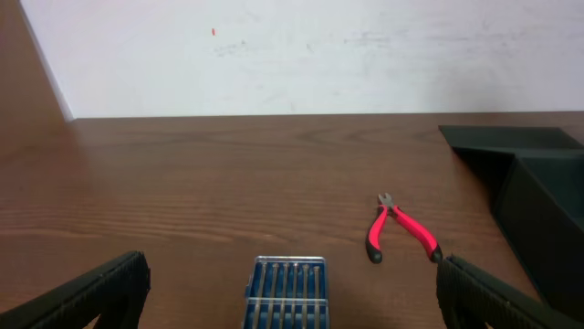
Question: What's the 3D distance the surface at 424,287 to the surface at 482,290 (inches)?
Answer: About 8.8 in.

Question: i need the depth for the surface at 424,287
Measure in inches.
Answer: About 10.6 in.

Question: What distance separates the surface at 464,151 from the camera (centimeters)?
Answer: About 46.2 cm.

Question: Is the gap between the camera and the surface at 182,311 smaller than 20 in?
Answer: Yes.

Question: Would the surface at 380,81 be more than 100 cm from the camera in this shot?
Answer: No.

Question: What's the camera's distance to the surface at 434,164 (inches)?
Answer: About 17.3 in.

